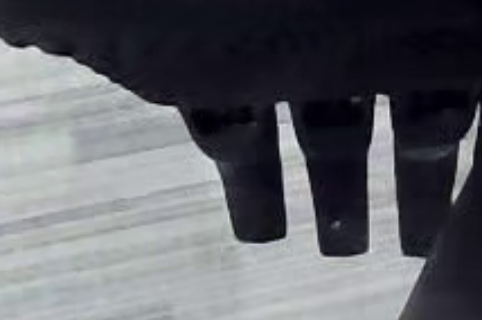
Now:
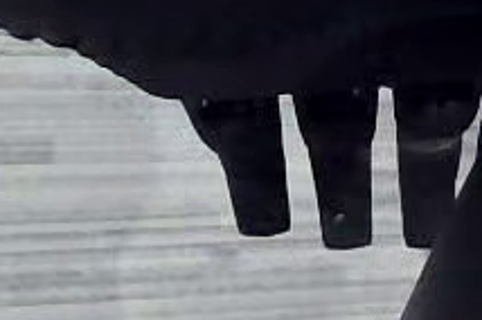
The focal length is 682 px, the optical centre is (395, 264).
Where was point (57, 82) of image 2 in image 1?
[167, 245]
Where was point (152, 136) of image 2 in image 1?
[263, 278]
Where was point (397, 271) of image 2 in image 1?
out of view
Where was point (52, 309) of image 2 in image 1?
out of view
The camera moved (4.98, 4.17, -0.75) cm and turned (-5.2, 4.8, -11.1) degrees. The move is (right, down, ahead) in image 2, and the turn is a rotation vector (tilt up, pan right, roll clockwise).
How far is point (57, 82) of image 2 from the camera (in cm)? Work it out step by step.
Same point in image 1: (167, 245)
Lens distortion: small
Corrected for the turn = (167, 245) rotated by (5.2, -4.8, 11.1) degrees = (114, 130)
Disparity in x = 114 - 57 = 57 px
Pixels from centre = 114 - 395 = -281 px
Depth = (focal length × move right - pixels from centre × move ahead) / disparity = (682 × 4.98 - (-281) × (-0.75)) / 57 = (3396.36 - 210.75) / 57 = 3185.61 / 57 = 55.9 cm
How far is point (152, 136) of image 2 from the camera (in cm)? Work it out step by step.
Same point in image 1: (263, 278)
Lens distortion: small
Corrected for the turn = (263, 278) rotated by (5.2, -4.8, 11.1) degrees = (208, 184)
Disparity in x = 208 - 152 = 56 px
Pixels from centre = 208 - 395 = -187 px
Depth = (focal length × move right - pixels from centre × move ahead) / disparity = (682 × 4.98 - (-187) × (-0.75)) / 56 = (3396.36 - 140.25) / 56 = 3256.11 / 56 = 58.1 cm
